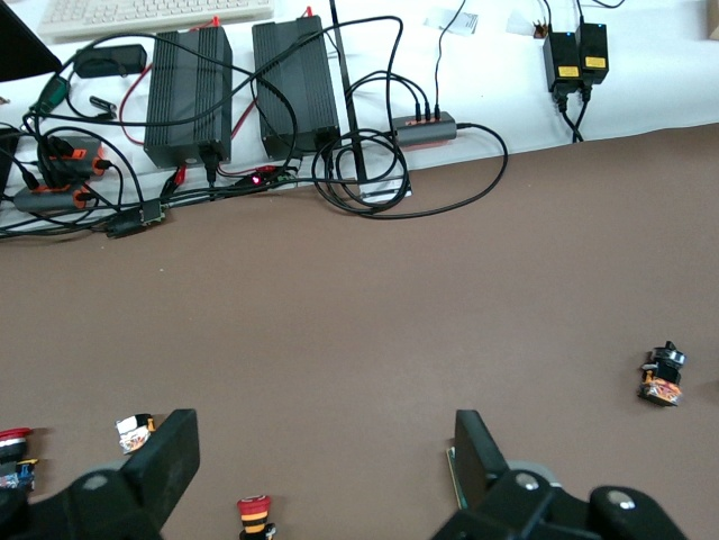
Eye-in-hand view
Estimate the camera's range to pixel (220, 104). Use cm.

about 67.1 centimeters

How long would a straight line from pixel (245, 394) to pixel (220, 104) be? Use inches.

about 17.2 inches

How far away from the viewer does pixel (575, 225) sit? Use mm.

about 635 millimeters

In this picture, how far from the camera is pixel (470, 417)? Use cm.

about 14.1 centimeters

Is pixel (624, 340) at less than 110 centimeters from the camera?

yes

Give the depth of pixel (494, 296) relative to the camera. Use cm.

about 60.1 centimeters

